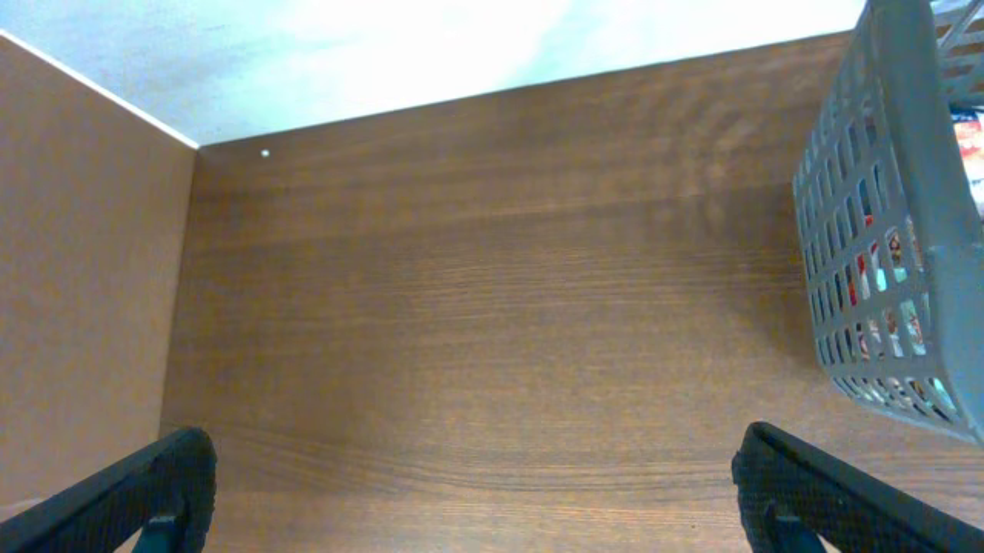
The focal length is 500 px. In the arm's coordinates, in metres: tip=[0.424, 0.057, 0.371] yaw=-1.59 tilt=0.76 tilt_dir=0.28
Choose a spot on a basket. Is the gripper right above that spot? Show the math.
Basket: at (886, 212)
Going straight down, the gripper lands at: (602, 424)
Error right in the image ≈ 0.139 m
Error up in the image ≈ 0.095 m
Image right, in the arm's axes = (cos(yaw), sin(yaw)) = (cos(-1.59), sin(-1.59)) = (-0.019, -1.000)
Image up, in the arm's axes = (-sin(yaw), cos(yaw)) = (1.000, -0.019)
Move = error right · image right + error up · image up = 0.139 · (-0.019, -1.000) + 0.095 · (1.000, -0.019) = (0.092, -0.141) m
Target = tip + move = (0.424, 0.057) + (0.092, -0.141) = (0.516, -0.084) m
Length of the move = √(0.092² + (-0.141)²) = 0.168 m
Lined up (within 0.02 m)? 0.168 ≥ 0.02, so no
